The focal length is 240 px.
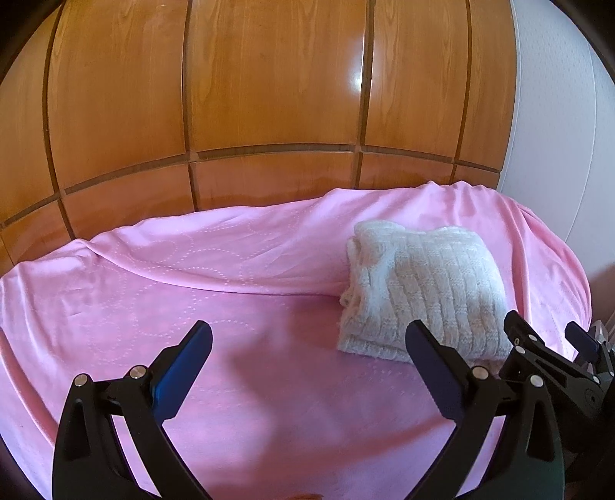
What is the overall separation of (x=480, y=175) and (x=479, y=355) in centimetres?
66.8

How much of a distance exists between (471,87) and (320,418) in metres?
0.686

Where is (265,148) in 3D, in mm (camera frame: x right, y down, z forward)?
(-64, -172, 351)

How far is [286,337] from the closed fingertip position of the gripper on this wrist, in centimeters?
9.2

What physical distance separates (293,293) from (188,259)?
6.08 inches

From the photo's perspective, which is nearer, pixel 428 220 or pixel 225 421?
pixel 225 421

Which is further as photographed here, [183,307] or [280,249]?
[280,249]

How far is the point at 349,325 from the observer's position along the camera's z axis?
0.551 feet

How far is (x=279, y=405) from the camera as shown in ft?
0.515

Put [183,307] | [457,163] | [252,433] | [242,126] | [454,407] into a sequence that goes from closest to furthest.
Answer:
[454,407]
[252,433]
[183,307]
[242,126]
[457,163]

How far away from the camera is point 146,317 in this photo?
0.209 metres

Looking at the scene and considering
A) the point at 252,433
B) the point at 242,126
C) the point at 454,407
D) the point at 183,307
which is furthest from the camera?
the point at 242,126

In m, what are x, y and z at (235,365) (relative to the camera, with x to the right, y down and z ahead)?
(-0.059, 0.095, 0.182)

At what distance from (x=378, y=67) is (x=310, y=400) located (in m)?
0.477

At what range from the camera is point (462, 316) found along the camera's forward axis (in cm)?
15.3

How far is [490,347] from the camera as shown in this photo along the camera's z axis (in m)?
0.134

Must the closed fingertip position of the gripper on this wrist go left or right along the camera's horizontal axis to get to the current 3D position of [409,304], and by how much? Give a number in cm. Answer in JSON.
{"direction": "right", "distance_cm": 7.9}

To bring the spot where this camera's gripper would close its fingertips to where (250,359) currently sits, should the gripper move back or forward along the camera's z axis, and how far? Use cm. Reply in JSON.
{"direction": "forward", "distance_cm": 5.8}

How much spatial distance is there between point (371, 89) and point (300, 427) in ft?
1.544

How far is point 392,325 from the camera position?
15.5 centimetres

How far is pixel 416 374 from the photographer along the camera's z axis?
178 mm

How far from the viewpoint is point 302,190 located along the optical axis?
0.420 meters

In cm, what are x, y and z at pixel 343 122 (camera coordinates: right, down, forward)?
(6.7, -22.7, 35.7)

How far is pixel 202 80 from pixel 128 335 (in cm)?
34.1

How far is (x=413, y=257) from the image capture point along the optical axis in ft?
0.663

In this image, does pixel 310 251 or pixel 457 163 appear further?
pixel 457 163

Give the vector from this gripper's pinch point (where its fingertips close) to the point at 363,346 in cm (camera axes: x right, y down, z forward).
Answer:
(5.0, 4.3, 5.5)
